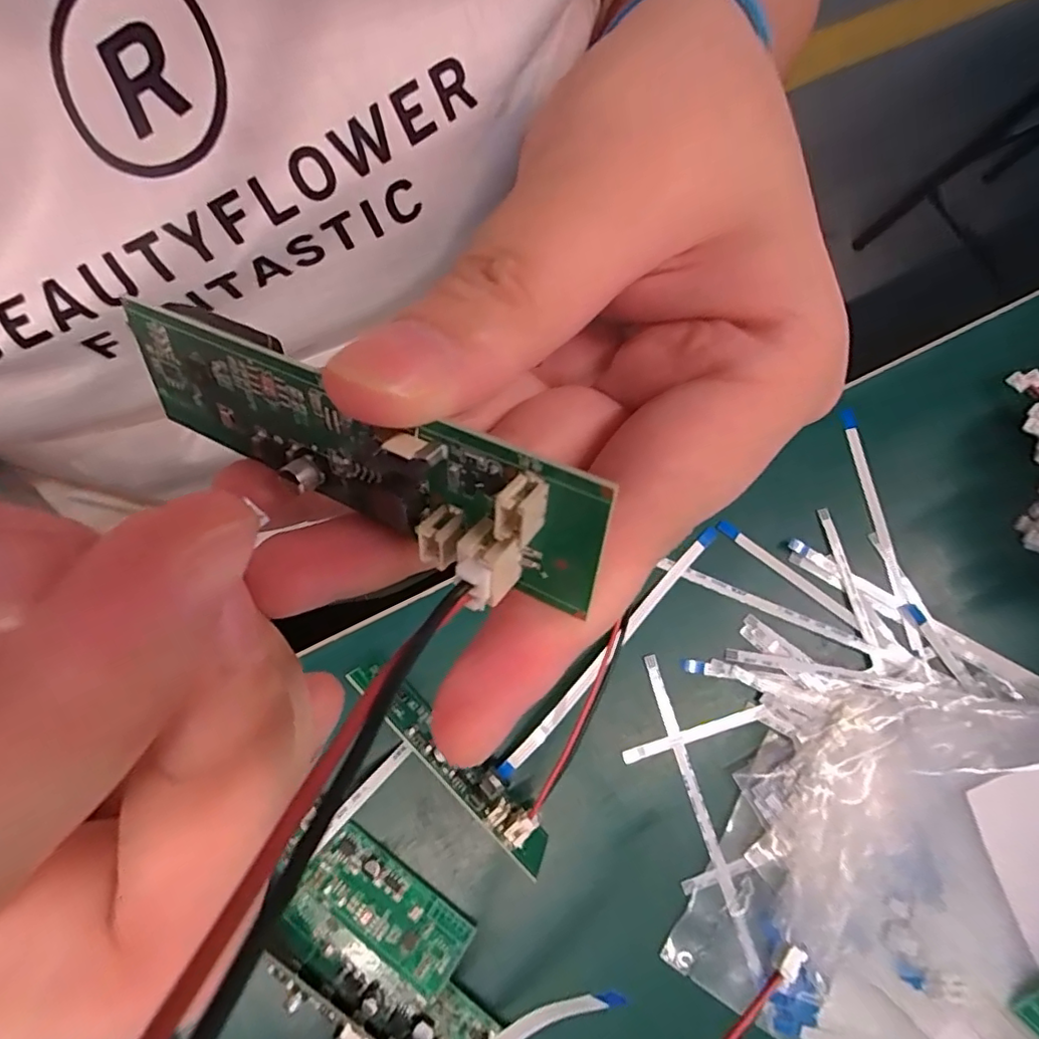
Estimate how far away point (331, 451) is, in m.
0.075
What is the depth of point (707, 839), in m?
0.188
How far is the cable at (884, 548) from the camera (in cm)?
21.2
